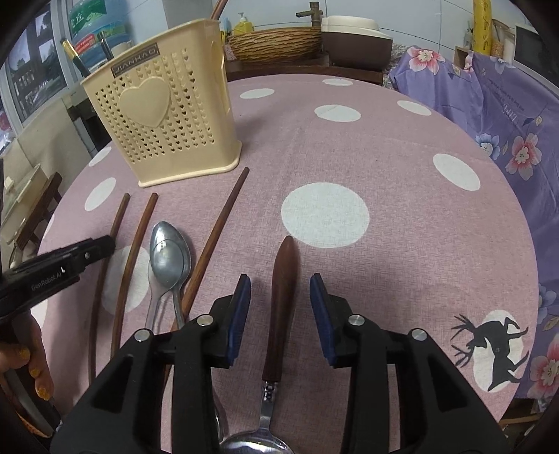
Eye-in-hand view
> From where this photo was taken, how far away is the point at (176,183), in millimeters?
220 mm
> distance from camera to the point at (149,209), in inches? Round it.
8 in
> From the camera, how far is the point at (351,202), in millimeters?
175 mm
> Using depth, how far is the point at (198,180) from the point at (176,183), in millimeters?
29 mm
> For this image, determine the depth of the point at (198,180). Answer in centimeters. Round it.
22 cm
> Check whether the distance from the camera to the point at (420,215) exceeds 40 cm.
No
